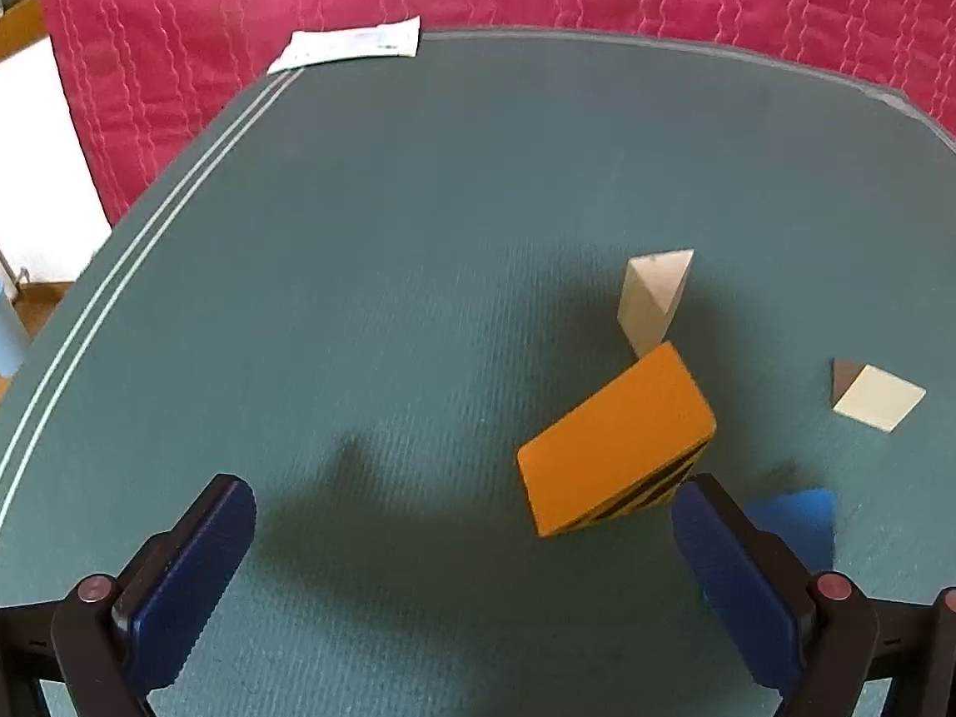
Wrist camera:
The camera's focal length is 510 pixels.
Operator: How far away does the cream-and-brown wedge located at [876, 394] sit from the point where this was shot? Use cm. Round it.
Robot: It's 14 centimeters away.
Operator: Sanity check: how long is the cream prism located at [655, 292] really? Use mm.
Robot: Approximately 37 millimeters.
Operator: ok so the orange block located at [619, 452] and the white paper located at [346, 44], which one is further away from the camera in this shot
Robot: The white paper is further.
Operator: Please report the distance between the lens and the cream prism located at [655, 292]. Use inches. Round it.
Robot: I'd say 6 inches.
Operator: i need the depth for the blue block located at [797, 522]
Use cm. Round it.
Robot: 11 centimeters.
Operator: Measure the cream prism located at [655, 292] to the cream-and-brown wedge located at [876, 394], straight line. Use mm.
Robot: About 94 millimeters.
